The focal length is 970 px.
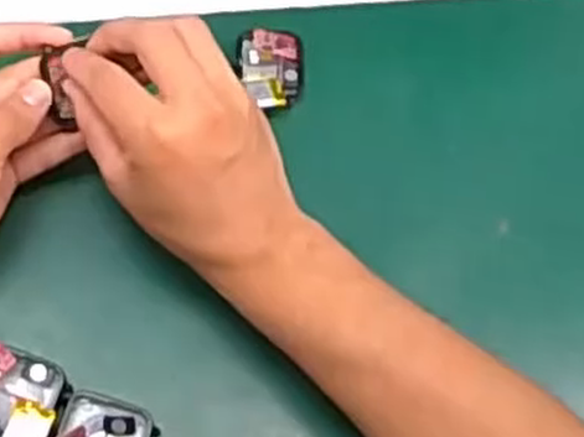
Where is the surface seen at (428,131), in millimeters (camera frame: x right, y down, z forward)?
(73, -49, 564)

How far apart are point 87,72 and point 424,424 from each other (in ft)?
0.69

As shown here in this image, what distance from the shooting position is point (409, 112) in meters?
0.57

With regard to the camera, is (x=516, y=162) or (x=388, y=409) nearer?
(x=388, y=409)

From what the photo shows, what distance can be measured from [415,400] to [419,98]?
0.20 meters

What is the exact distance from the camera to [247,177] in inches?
17.24

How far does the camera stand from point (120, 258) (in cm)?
49.8

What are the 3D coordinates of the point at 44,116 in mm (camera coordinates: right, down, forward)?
(-124, -51, 475)

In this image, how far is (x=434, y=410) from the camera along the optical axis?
0.43 m

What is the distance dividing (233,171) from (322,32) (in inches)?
6.83

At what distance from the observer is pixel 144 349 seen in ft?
1.58

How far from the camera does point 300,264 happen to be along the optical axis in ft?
1.48

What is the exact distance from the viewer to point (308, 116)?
1.831 feet

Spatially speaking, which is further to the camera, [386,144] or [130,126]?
[386,144]

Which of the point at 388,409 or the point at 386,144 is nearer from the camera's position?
the point at 388,409

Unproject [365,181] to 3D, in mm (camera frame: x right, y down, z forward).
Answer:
(38, -21, 551)

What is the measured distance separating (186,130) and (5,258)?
0.14m

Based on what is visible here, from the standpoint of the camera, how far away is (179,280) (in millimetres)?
500

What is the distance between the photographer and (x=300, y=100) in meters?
0.56

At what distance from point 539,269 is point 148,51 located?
24.1cm

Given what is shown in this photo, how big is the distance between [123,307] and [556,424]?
199mm
